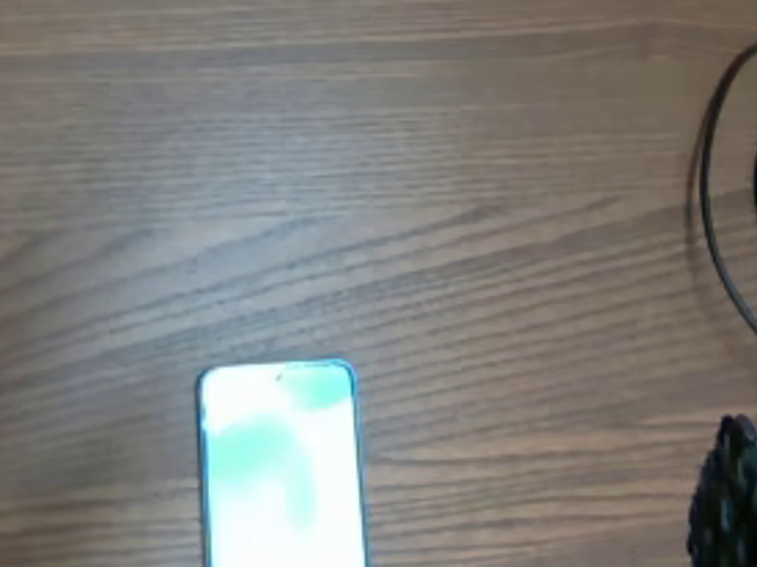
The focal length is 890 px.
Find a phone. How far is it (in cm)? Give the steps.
Position in the image: (281, 480)
Edge pixels: (203, 514), (362, 506)
Span in pixels = sqrt((362 - 203)**2 + (514 - 506)**2) = 159 px
Actual span ~ 7.6 cm
Distance = focal length * actual span / span in pixels = 890 * 7.6 / 159 = 42.5 cm
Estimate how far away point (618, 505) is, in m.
0.459
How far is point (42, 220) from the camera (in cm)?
43.4
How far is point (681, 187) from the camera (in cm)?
50.8
